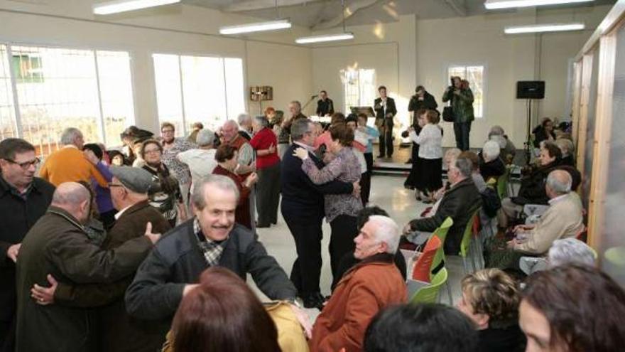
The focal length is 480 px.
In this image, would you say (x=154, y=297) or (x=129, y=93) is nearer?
(x=154, y=297)

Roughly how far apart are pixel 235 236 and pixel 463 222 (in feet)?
8.74

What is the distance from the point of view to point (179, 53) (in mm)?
9820

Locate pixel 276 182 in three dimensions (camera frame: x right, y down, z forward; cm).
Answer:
(-48, 9, 642)

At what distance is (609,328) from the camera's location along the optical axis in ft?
3.62

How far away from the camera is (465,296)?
207cm

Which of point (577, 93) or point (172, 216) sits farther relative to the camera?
point (577, 93)

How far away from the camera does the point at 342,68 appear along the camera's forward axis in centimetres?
1438

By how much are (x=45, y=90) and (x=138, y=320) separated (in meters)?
6.69

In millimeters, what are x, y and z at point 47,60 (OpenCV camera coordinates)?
(-4158, -1808, 7527)

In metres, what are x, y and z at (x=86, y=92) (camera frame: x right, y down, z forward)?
(-3.87, -1.43, 8.20)

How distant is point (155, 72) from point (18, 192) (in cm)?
705

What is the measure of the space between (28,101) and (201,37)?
4.12 metres

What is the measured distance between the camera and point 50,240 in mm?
2057

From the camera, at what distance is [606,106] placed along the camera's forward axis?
350 cm

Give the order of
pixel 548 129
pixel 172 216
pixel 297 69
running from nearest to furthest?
pixel 172 216 → pixel 548 129 → pixel 297 69

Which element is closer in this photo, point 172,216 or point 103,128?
point 172,216

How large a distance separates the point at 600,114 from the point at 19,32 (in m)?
7.37

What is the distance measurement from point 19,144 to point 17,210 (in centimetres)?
39

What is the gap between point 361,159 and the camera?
5.80 m

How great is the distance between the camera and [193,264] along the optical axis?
1.86 metres

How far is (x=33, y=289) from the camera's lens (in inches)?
83.0

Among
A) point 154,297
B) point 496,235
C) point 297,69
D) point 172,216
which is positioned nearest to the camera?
point 154,297
